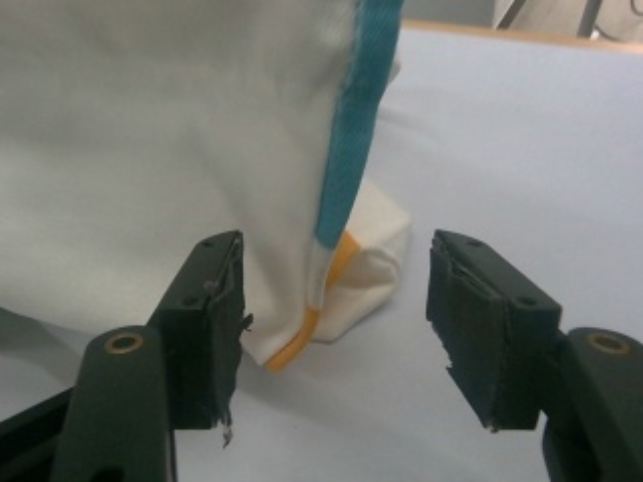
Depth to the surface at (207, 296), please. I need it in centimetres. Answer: 7.4 centimetres.
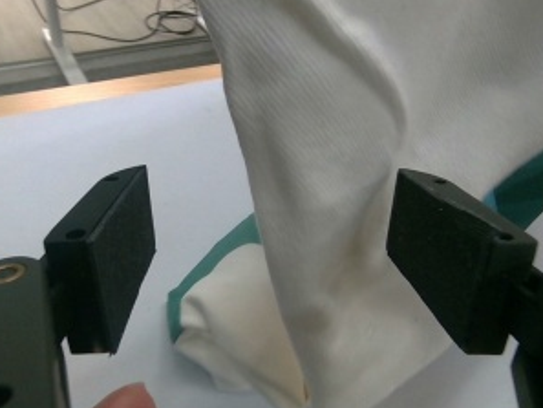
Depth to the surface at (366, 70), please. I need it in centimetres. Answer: 9.9 centimetres.
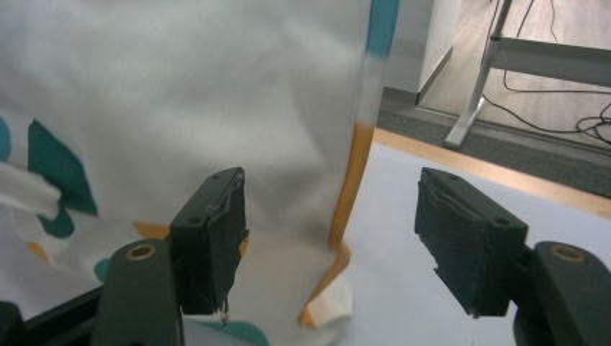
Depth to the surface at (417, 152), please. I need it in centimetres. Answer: 44.5 centimetres.
